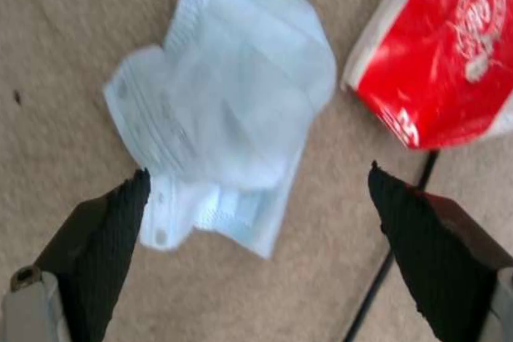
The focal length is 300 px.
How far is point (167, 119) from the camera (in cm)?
14.3
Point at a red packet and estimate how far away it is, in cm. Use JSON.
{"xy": [453, 57], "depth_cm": 19.1}
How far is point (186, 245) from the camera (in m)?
0.164
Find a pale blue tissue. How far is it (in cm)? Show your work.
Location: (224, 118)
Edge pixels: (117, 69), (305, 143)
Size in the image = √((305 − 117)² + (143 − 69)²) = 202 px
Real size ≈ 10.7 cm
Depth = focal length × real size ÷ size in the image = 300 × 10.7 ÷ 202 = 15.9 cm
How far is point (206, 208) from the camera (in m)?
0.165
